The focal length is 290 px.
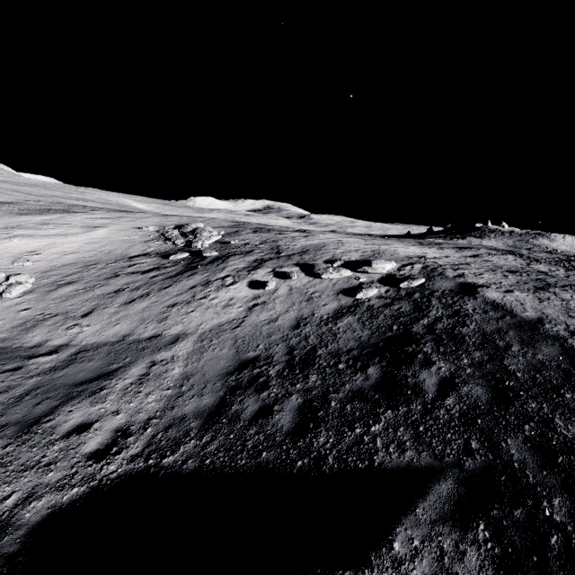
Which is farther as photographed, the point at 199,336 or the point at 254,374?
the point at 199,336

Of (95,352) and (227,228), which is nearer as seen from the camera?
(95,352)

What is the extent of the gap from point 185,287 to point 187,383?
609cm

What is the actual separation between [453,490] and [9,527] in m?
7.36

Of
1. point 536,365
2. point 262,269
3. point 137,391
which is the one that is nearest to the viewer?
point 536,365

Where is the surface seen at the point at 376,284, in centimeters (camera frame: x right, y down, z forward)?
(381, -13, 1224)

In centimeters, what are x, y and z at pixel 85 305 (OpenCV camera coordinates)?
(-887, 77, 1264)

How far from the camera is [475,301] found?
9.95 metres

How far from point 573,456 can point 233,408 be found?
6.45 m

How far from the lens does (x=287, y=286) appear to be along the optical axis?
12.8 m

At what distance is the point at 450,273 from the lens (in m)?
12.9

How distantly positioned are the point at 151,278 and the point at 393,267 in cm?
1200

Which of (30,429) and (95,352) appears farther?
(95,352)

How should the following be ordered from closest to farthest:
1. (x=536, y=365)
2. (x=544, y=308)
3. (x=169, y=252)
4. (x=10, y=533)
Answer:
(x=10, y=533)
(x=536, y=365)
(x=544, y=308)
(x=169, y=252)

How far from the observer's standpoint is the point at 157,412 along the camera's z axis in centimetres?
711

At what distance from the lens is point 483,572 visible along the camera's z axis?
3652 millimetres

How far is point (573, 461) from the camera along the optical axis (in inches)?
186

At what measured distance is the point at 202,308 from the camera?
11641mm

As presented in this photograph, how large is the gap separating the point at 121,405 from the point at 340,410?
17.9 feet

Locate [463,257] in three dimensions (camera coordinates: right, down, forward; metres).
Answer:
(11.94, -2.05, 19.55)

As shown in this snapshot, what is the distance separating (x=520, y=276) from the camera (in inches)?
535

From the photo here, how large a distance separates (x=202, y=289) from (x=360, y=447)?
9459 millimetres

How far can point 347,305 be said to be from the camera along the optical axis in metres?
10.8
